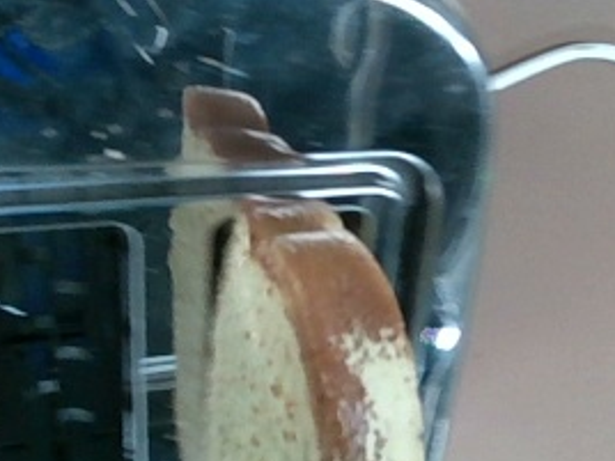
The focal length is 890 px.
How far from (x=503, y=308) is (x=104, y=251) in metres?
0.323

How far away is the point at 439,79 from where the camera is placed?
189 millimetres

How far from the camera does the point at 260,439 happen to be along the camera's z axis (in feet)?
0.521

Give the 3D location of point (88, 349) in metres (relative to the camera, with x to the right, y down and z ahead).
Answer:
(-0.048, 0.027, 0.204)

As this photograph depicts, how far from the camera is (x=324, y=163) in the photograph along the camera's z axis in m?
0.189

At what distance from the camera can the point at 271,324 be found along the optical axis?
15.0 centimetres

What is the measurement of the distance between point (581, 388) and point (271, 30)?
416 millimetres

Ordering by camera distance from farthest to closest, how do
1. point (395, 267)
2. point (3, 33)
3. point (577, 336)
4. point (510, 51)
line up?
point (577, 336)
point (510, 51)
point (395, 267)
point (3, 33)

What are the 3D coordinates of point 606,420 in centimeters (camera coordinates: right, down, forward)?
(19.0, 12.1, 54.8)

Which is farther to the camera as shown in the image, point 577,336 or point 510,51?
point 577,336

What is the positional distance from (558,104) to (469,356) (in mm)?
151

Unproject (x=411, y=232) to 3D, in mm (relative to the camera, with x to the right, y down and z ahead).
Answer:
(25, 1, 208)

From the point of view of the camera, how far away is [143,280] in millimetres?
193

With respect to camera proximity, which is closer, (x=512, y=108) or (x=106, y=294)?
(x=106, y=294)

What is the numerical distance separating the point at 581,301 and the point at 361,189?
0.329m

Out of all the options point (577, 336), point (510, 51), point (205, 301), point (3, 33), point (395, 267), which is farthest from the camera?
point (577, 336)

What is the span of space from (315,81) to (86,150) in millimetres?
47

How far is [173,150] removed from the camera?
17.8 cm

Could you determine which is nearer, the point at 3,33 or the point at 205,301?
the point at 3,33

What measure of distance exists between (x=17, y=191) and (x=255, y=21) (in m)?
0.055

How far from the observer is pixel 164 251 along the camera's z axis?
0.190 meters

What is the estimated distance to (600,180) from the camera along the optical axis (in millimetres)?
449

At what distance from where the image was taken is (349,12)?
0.176 m
